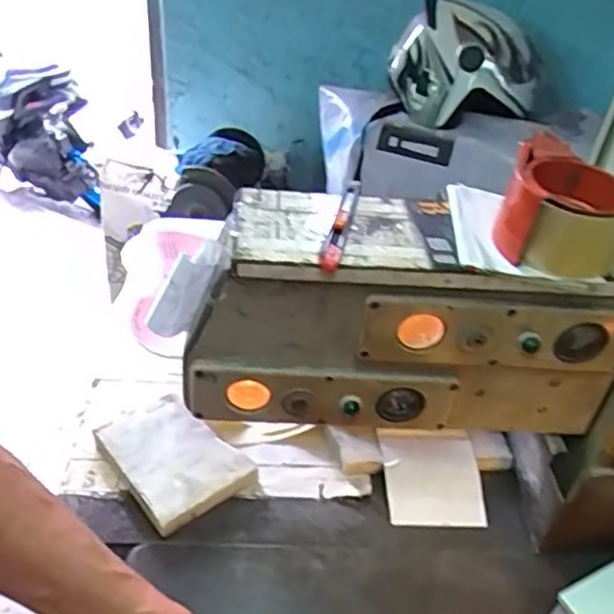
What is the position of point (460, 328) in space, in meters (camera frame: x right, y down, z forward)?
(0.126, 0.018, 0.517)

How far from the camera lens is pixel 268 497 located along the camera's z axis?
0.65 metres

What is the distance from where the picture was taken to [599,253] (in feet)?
1.73

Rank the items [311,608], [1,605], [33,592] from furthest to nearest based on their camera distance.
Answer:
[1,605] → [311,608] → [33,592]

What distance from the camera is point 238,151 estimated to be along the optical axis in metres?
1.39

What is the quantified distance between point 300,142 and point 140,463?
1.17m

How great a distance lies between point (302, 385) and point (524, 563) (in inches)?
11.22

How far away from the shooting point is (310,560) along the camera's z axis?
1.958 ft

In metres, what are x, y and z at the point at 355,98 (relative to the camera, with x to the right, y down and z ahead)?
(0.095, -0.406, 1.231)

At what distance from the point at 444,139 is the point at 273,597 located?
32.05 inches

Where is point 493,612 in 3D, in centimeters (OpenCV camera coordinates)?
(17.0, 27.7, 57.5)

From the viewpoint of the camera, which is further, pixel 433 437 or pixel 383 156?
pixel 383 156

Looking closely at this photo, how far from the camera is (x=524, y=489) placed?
2.181ft

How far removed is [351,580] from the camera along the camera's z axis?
0.58 m

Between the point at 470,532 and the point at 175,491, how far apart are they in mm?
300

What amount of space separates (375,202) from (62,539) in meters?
0.35

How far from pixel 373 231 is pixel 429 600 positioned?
1.109ft

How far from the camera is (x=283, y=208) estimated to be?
1.736 feet

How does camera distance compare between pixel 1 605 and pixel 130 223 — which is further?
pixel 130 223

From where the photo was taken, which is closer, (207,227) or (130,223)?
(207,227)

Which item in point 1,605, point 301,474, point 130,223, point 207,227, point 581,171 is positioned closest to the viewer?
point 581,171

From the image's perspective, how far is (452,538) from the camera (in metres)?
0.63

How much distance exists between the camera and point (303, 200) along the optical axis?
54.3 centimetres
